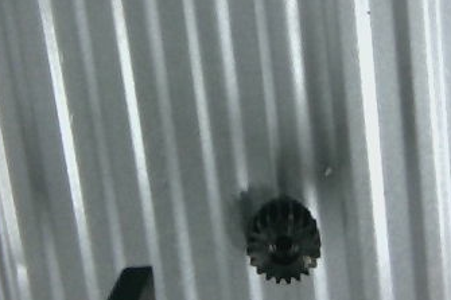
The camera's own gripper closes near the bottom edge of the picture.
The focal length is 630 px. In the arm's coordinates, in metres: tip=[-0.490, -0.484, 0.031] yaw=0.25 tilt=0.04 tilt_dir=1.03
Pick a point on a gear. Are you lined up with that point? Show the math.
Gear: pixel (283, 237)
Spot straight below the gripper: (306, 258)
Offset right in the picture ≈ -0.006 m
Offset up in the picture ≈ 0.006 m
Picture right, in the arm's axes = (cos(yaw), sin(yaw)) = (cos(0.25), sin(0.25)) = (0.969, 0.247)
Picture up, in the arm's axes = (-sin(yaw), cos(yaw)) = (-0.247, 0.969)
Move = offset right × picture right + offset up × picture up = -0.006 × (0.969, 0.247) + 0.006 × (-0.247, 0.969) = (-0.007, 0.004) m
New position = tip + move = (-0.490, -0.484) + (-0.007, 0.004) = (-0.497, -0.480) m
Length of the move = √((-0.007)² + 0.004²) = 0.008 m
Lined up (within 0.02 m)? 0.008 < 0.02, so yes
